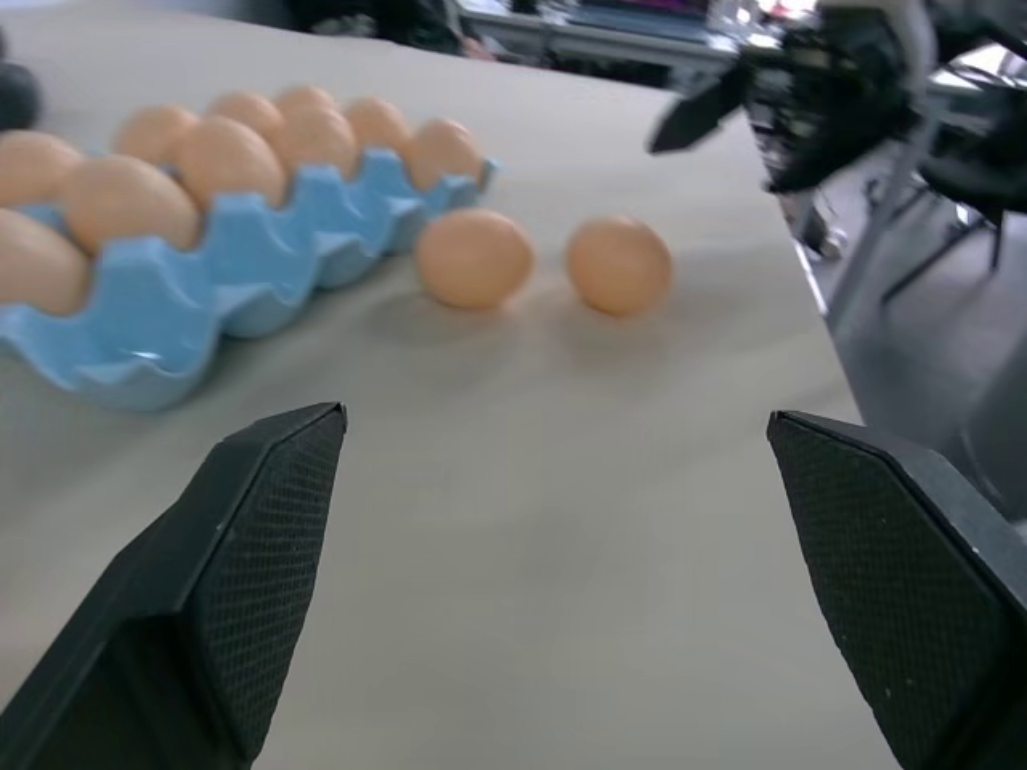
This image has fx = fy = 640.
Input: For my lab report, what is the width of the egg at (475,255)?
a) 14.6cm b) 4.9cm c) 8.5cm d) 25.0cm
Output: b) 4.9cm
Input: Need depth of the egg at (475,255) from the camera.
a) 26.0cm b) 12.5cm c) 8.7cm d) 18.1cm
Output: a) 26.0cm
